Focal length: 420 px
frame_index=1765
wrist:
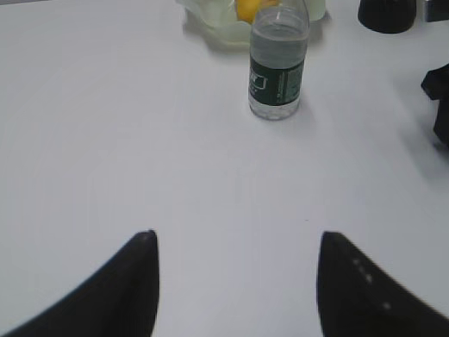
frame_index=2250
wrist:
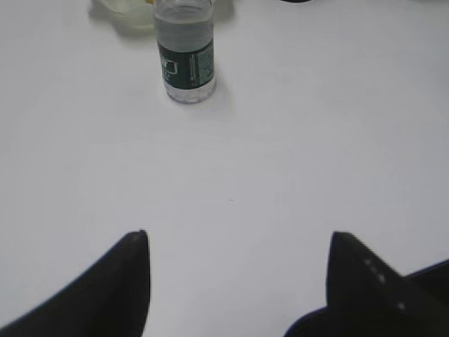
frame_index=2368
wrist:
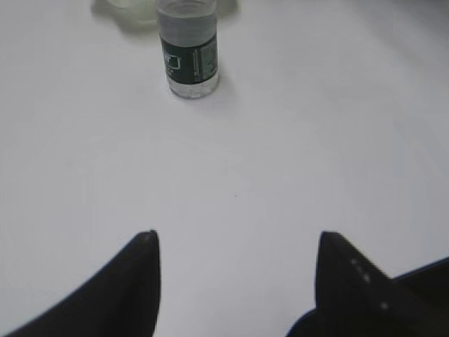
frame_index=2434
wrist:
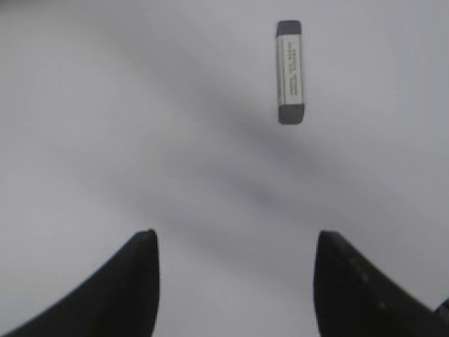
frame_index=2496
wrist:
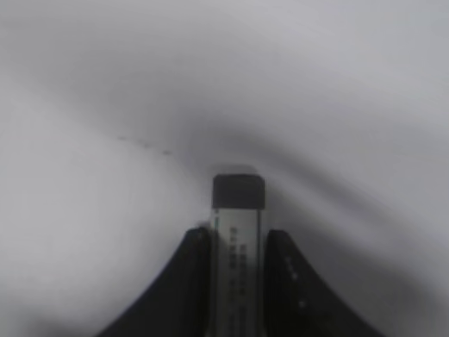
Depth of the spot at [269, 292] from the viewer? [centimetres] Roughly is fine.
11cm
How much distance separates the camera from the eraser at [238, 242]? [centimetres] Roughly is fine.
11cm
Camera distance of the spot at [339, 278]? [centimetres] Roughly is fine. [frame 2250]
11cm
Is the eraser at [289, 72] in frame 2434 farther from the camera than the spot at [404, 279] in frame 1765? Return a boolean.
False
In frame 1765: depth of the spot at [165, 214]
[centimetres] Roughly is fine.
40cm
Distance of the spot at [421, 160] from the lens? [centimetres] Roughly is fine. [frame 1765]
44cm
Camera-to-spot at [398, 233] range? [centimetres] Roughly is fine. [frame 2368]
38cm
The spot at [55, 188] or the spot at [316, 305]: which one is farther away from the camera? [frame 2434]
The spot at [55, 188]
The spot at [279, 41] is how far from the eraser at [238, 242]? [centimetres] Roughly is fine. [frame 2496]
6cm
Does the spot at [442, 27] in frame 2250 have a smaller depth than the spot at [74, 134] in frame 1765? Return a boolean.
False
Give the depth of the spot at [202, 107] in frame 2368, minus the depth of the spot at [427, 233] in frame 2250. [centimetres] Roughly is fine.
8cm
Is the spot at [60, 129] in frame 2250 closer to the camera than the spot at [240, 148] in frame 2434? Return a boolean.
False
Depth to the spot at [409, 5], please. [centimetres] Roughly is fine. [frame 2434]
28cm
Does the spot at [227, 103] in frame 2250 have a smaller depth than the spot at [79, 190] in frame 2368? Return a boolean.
False
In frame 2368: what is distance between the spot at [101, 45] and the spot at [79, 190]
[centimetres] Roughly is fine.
21cm
